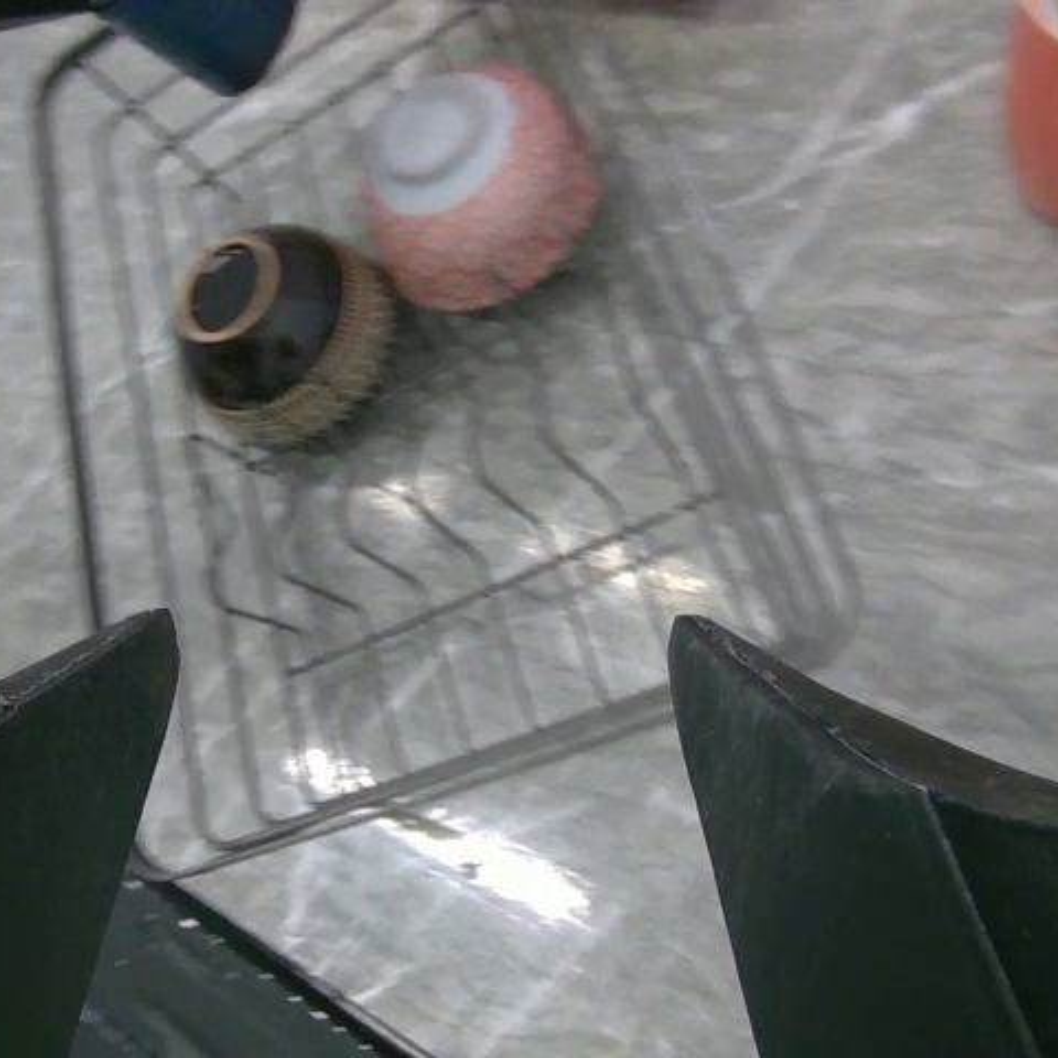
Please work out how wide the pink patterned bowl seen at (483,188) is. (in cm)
10.1 centimeters
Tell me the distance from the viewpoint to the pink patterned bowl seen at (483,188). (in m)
0.360 meters
